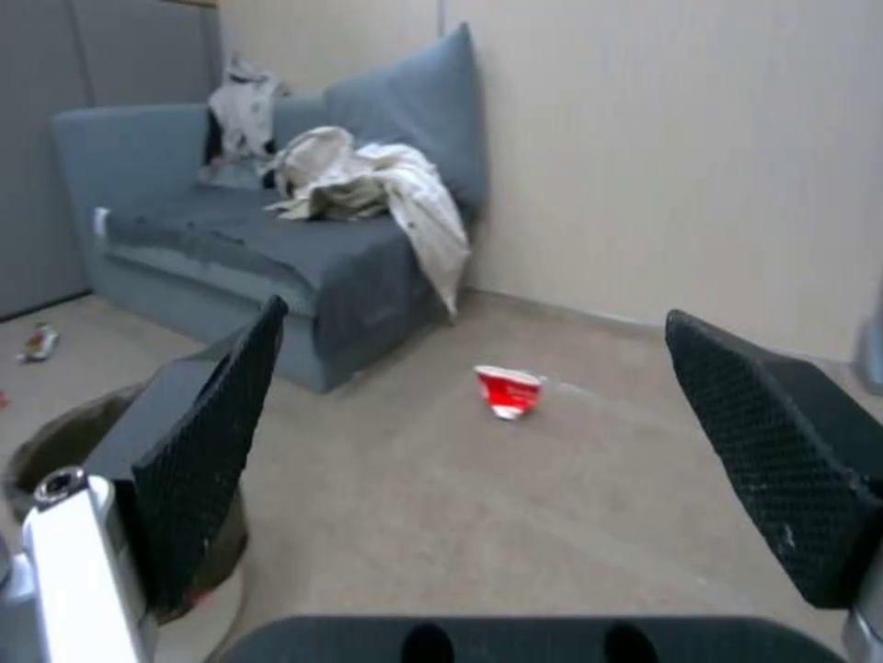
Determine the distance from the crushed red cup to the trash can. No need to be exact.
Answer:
approximately 83 cm
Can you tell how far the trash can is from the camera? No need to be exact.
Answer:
approximately 61 cm
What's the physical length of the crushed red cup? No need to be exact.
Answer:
approximately 14 cm
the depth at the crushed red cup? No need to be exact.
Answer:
approximately 108 cm
